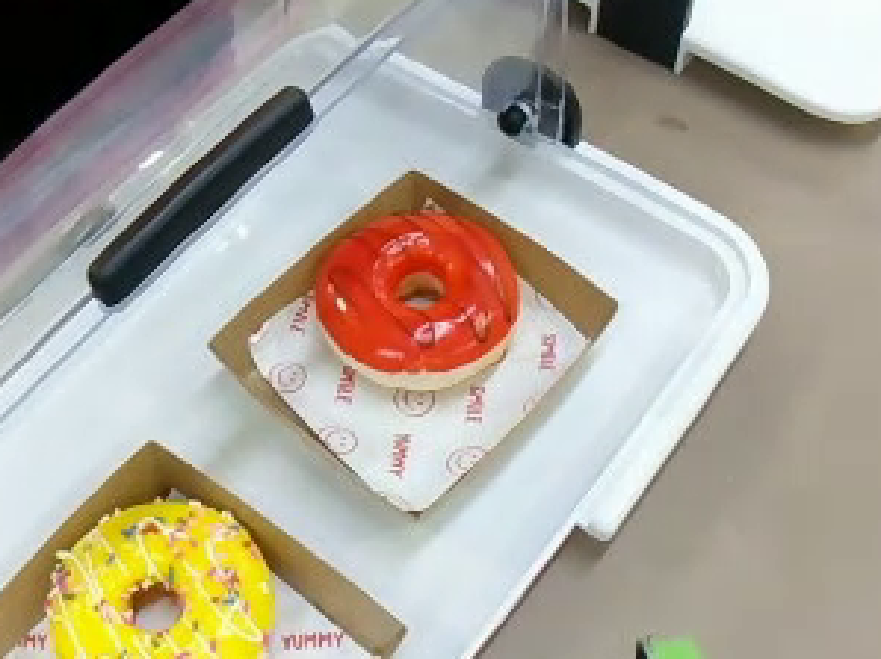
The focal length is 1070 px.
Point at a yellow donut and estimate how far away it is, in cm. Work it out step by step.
Position in the image: (187, 551)
Edges: (48, 613), (273, 613)
Size in pixels = 273 - 48 = 225 px
Real size ≈ 9.3 cm
Distance from the camera = focal length · real size / size in pixels = 1070 · 9.3 / 225 = 44.2 cm
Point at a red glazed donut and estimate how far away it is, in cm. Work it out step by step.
Position in the image: (418, 294)
Edges: (317, 301), (518, 301)
Size in pixels = 518 - 317 = 201 px
Real size ≈ 9.2 cm
Distance from the camera = focal length · real size / size in pixels = 1070 · 9.2 / 201 = 49.0 cm
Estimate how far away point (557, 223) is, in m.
0.537
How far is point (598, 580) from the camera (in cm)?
44.6
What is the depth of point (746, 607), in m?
0.431
